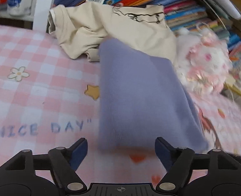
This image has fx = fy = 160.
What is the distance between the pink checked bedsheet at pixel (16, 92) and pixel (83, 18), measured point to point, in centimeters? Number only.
20.3
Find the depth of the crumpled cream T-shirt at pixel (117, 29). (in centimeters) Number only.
32.7
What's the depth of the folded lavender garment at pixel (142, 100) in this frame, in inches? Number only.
9.4
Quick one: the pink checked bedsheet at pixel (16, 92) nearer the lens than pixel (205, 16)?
Yes.
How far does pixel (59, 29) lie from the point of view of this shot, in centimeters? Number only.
29.5
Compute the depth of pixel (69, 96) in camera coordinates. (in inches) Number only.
9.7
